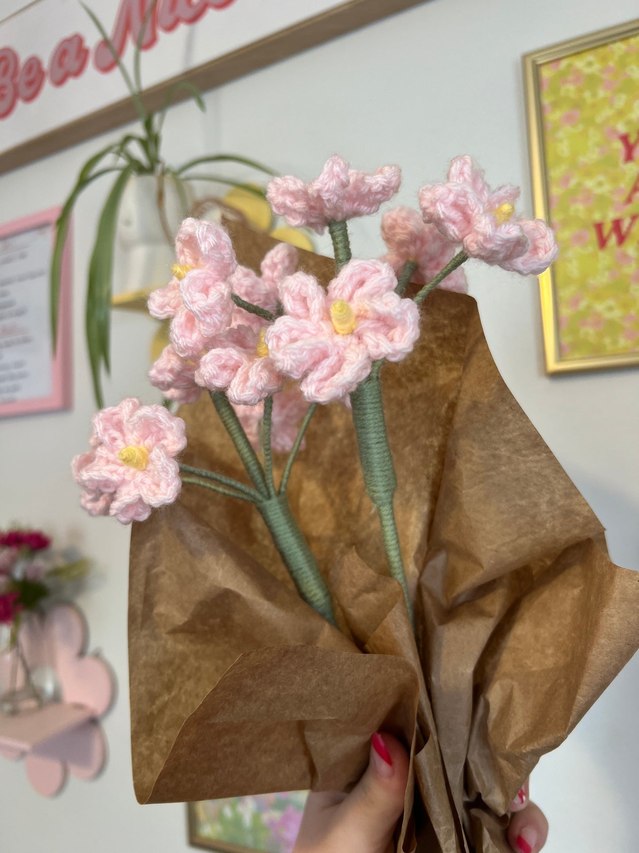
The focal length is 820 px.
The green plant leaf @ 103,285 appears at a camera distance of 75cm.
The crochet petal @ 298,345 appears at a camera distance of 36cm.
The scene depth at the white hanging planter is 77cm.
Relative to the camera, the pink yarn @ 334,349 sits at a depth of 36cm.
The range from the camera to the green yarn wrap @ 378,468 is 41cm.
